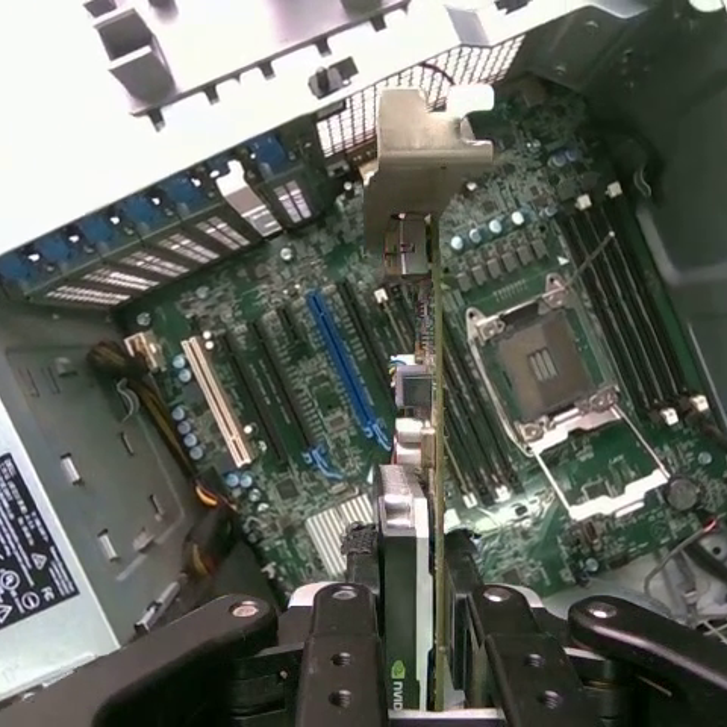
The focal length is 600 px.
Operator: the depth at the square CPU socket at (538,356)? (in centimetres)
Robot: 37.8cm
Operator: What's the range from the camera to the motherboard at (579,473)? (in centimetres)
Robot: 38.5cm
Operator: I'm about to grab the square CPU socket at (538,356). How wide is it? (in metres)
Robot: 0.049m
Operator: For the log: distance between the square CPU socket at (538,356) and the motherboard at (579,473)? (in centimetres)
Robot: 8.1cm
